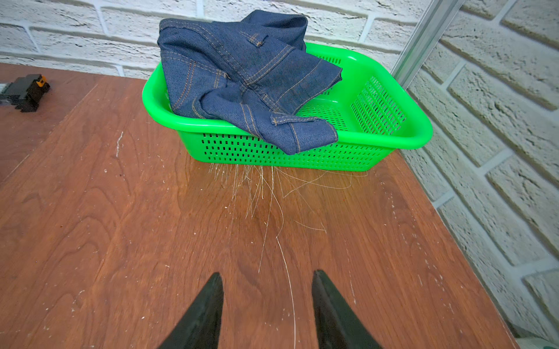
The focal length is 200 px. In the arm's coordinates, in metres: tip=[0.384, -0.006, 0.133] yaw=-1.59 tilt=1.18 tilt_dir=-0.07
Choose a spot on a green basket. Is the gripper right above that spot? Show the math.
Green basket: at (417, 136)
Spot straight below the gripper: (258, 318)
Gap right in the picture ≈ 0.182 m
Gap up in the picture ≈ 0.170 m
Picture right, in the arm's axes = (cos(yaw), sin(yaw)) = (cos(-1.59), sin(-1.59)) = (-0.019, -1.000)
Picture up, in the arm's axes = (-sin(yaw), cos(yaw)) = (1.000, -0.019)
Move = gap right × picture right + gap up × picture up = 0.182 × (-0.019, -1.000) + 0.170 × (1.000, -0.019) = (0.167, -0.185) m
New position = tip + move = (0.384, -0.006) + (0.167, -0.185) = (0.551, -0.191) m
Length of the move = √(0.167² + (-0.185)²) = 0.249 m
Lined up (within 0.02 m)? 0.249 ≥ 0.02, so no
